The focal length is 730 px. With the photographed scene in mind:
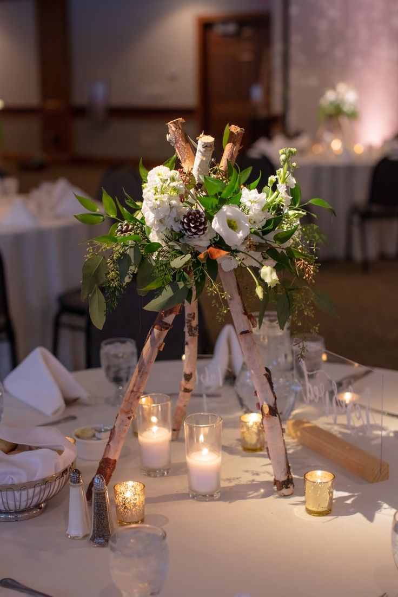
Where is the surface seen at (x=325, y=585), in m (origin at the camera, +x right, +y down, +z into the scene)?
(0.19, 0.42, 1.08)

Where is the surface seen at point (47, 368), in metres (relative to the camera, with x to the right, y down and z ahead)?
(-0.38, 0.18, 1.85)

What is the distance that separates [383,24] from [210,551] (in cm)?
910

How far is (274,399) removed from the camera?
1.32 m

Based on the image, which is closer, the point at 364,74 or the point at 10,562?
the point at 10,562

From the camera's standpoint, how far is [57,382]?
1.84 metres

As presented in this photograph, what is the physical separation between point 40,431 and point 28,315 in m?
2.58

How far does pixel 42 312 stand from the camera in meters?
3.99

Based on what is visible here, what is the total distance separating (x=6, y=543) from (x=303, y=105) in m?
9.34

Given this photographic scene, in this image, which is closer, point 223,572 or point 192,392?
point 223,572

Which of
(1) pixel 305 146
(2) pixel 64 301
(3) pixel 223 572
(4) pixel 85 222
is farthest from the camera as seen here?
(1) pixel 305 146

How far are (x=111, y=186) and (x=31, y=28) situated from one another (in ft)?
27.1

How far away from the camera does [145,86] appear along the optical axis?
38.2 ft

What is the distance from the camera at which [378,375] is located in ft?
4.61

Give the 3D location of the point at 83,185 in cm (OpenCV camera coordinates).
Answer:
(-174, -170, 1105)

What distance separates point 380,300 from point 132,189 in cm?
222

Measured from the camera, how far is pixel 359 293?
239 inches

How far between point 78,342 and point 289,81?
6.87 metres

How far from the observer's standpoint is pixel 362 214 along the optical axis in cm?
693

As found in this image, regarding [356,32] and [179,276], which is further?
[356,32]

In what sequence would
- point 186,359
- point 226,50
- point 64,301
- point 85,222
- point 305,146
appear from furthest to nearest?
1. point 226,50
2. point 305,146
3. point 64,301
4. point 186,359
5. point 85,222

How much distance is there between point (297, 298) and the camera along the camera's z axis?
1346 millimetres

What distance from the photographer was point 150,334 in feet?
4.45
